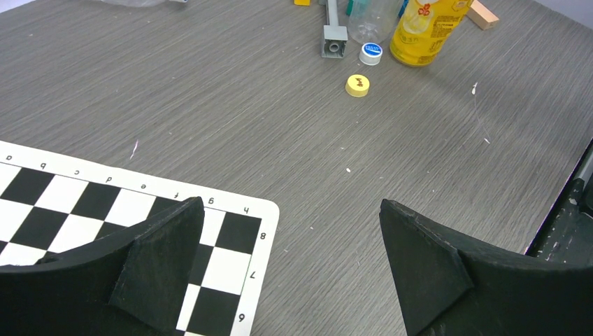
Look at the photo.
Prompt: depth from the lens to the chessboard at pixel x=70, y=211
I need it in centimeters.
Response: I'd estimate 29.5 centimeters.

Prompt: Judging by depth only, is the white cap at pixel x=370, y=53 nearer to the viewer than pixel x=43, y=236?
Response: no

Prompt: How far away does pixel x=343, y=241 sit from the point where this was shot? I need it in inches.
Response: Close to 11.8 inches.

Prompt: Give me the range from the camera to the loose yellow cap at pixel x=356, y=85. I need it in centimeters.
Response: About 38.9 centimeters from the camera.

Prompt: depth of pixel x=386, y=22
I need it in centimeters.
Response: 42.4 centimeters.

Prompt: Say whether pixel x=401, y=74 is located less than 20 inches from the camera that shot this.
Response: yes

